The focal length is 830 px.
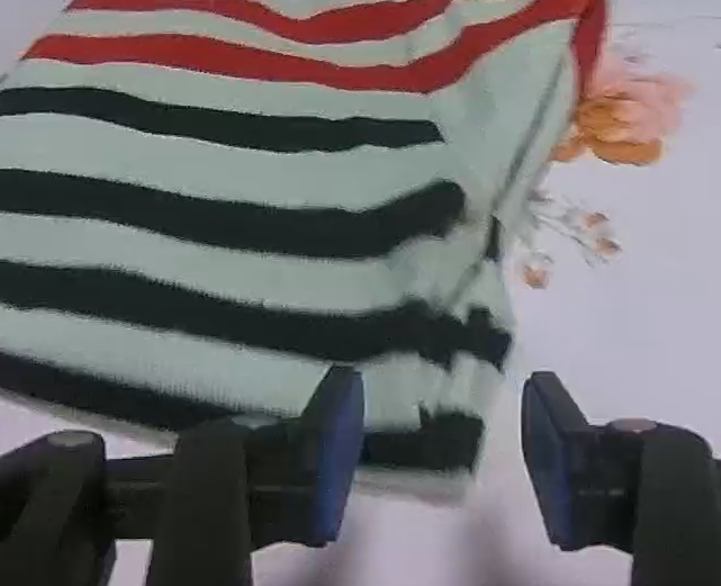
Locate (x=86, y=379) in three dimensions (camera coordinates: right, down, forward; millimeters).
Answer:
(-91, 30, 265)

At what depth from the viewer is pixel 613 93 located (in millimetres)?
315

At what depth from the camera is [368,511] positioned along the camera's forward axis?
0.231 meters

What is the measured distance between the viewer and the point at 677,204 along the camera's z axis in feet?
0.903

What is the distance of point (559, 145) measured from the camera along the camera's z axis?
11.92 inches

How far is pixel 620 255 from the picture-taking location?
0.877 feet

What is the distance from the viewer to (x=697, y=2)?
34.1 centimetres

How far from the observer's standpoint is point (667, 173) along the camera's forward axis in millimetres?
285

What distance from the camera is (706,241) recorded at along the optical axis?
0.863ft

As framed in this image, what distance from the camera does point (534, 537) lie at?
215mm
